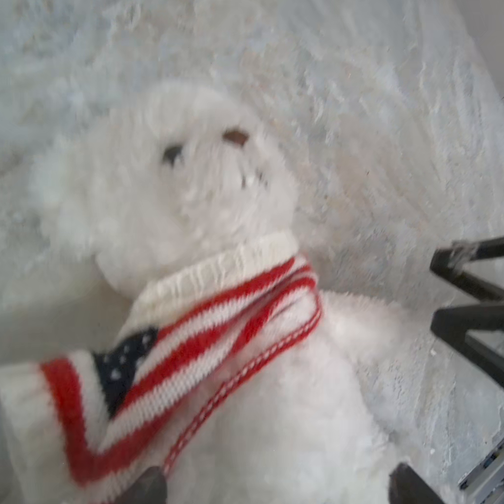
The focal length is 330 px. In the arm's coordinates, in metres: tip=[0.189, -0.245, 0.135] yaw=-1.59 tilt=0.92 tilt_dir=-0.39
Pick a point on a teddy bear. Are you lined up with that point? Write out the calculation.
Teddy bear: pixel (220, 394)
Where the gripper would land if lowered vertically: (185, 457)
Error right in the image ≈ -0.006 m, after correcting for the viewing angle (in raw pixels, the point is right of the landing spot)
Error up in the image ≈ 0.027 m
Image right, in the arm's axes = (cos(yaw), sin(yaw)) = (cos(-1.59), sin(-1.59)) = (-0.019, -1.000)
Image up, in the arm's axes = (-sin(yaw), cos(yaw)) = (1.000, -0.019)
Move = error right * image right + error up * image up = -0.006 * (-0.019, -1.000) + 0.027 * (1.000, -0.019) = (0.027, 0.005) m
New position = tip + move = (0.189, -0.245) + (0.027, 0.005) = (0.216, -0.240) m
Length of the move = sqrt(0.027^2 + 0.005^2) = 0.027 m
Lined up (within 0.02 m)? 0.027 >= 0.02, so no
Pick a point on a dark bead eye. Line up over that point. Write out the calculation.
Dark bead eye: pixel (174, 150)
Where the gripper would land if lowered vertically: (185, 457)
Error right in the image ≈ -0.035 m
Error up in the image ≈ 0.123 m
Image right, in the arm's axes = (cos(yaw), sin(yaw)) = (cos(-1.59), sin(-1.59)) = (-0.019, -1.000)
Image up, in the arm's axes = (-sin(yaw), cos(yaw)) = (1.000, -0.019)
Move = error right * image right + error up * image up = -0.035 * (-0.019, -1.000) + 0.123 * (1.000, -0.019) = (0.124, 0.033) m
New position = tip + move = (0.189, -0.245) + (0.124, 0.033) = (0.313, -0.212) m
Length of the move = sqrt(0.124^2 + 0.033^2) = 0.128 m
Lined up already (within 0.02 m)? 0.128 >= 0.02, so no
